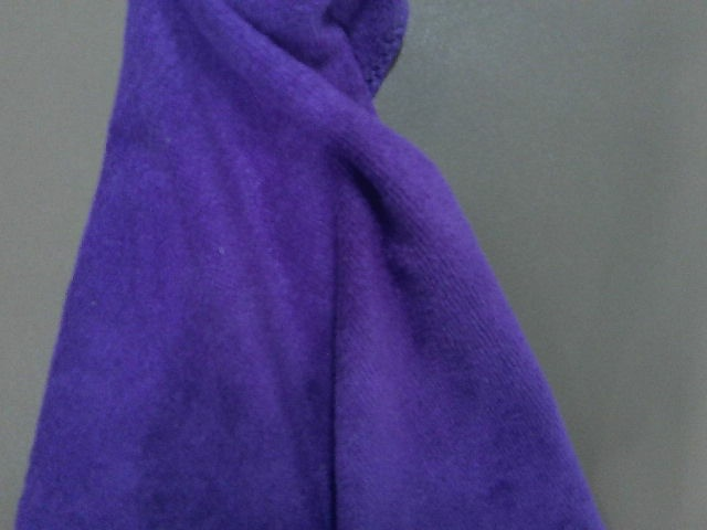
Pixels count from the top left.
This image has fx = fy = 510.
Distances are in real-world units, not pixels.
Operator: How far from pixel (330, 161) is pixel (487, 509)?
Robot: around 10.1 centimetres
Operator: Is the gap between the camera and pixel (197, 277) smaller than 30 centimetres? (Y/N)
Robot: Y
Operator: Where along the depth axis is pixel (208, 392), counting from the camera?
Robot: around 13.9 centimetres
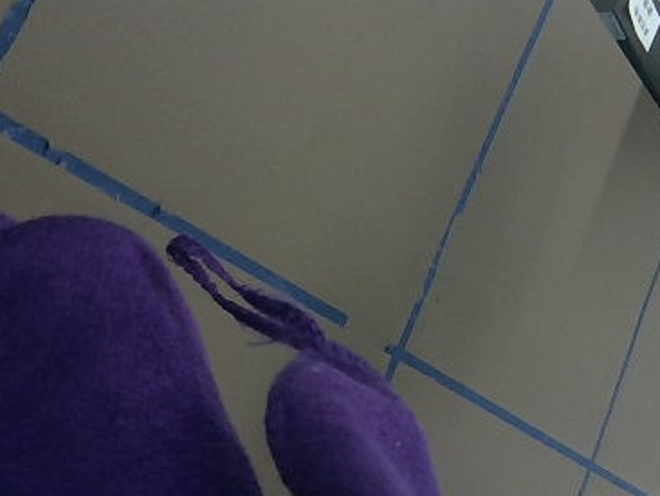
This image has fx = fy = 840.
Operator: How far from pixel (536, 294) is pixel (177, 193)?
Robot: around 44.2 centimetres
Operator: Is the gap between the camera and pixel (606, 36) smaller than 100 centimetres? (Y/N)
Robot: Y
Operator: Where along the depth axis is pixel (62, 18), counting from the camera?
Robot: around 46.0 centimetres
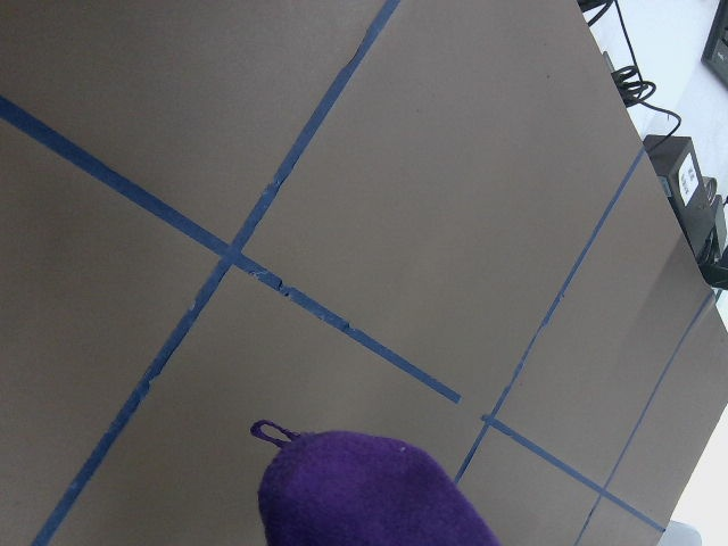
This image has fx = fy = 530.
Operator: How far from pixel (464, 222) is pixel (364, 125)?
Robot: around 15.4 centimetres
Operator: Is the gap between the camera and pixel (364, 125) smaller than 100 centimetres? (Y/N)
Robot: Y
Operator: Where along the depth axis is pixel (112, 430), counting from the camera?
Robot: around 36.1 centimetres
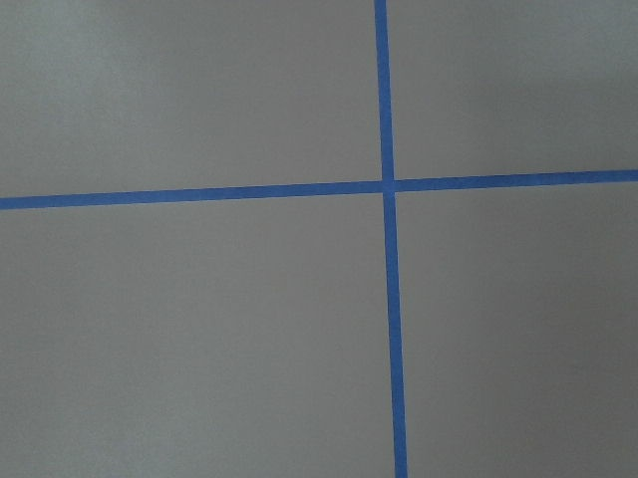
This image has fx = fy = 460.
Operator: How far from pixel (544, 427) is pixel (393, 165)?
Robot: around 24.5 centimetres
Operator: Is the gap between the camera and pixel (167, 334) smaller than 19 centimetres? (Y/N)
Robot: N
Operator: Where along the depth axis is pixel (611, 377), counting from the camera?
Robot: around 37.1 centimetres
